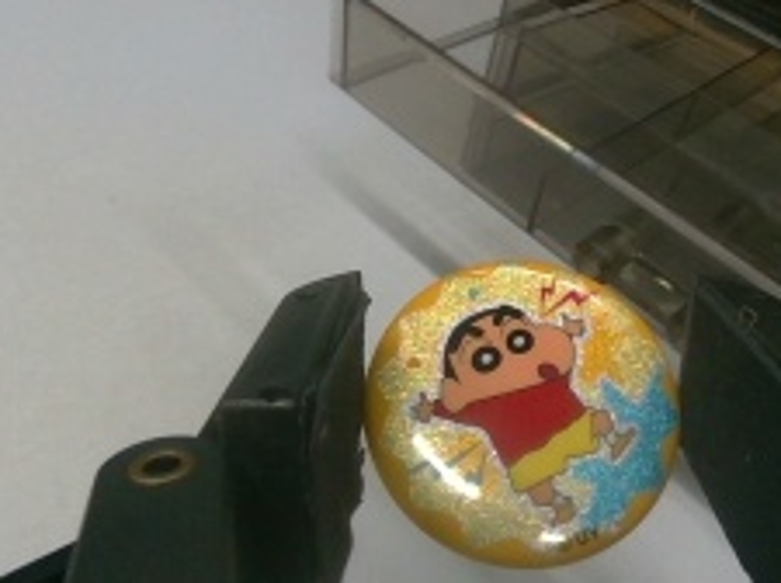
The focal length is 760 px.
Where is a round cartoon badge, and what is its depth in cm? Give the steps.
Pixel: (518, 407)
Endpoints: (366, 414), (675, 414)
Apparent span = 675 - 366 = 309 px
Physical span: about 3.6 cm
Distance from the camera = focal length * physical span / apparent span = 760 * 3.6 / 309 = 8.9 cm
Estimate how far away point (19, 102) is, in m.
0.290
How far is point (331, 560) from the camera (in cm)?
7.9
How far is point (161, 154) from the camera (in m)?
0.283
